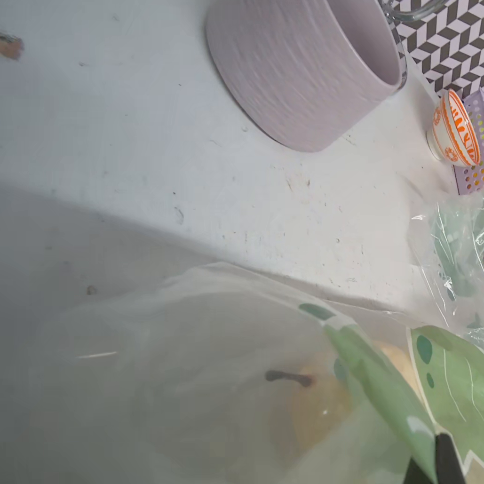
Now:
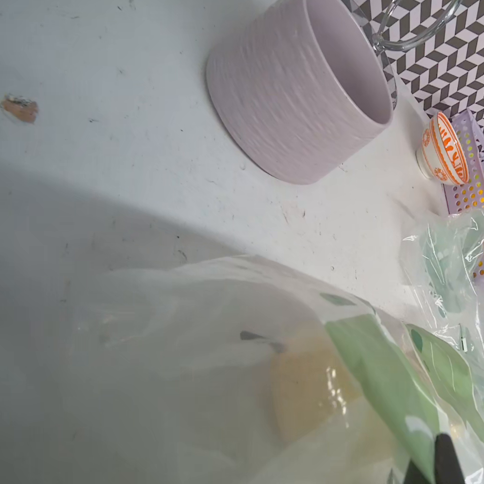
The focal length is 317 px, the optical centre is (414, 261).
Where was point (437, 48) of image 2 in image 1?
[449, 24]
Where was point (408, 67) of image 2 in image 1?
[418, 46]
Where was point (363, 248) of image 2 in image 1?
[370, 223]
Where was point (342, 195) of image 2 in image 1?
[348, 168]
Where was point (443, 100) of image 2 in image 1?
[454, 81]
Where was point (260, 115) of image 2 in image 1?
[262, 72]
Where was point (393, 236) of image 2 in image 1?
[401, 214]
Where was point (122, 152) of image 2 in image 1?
[114, 100]
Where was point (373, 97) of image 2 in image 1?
[381, 60]
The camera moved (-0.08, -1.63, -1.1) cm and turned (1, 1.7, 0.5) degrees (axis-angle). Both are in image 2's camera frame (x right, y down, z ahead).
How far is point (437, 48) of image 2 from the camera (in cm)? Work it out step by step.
In image 1: (449, 24)
Lens distortion: small, but non-square pixels can throw off triangulation
Depth by eye ≈ 54.8 cm
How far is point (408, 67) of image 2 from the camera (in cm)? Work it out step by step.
In image 1: (418, 46)
Lens distortion: small, but non-square pixels can throw off triangulation
Depth by eye ≈ 56.9 cm
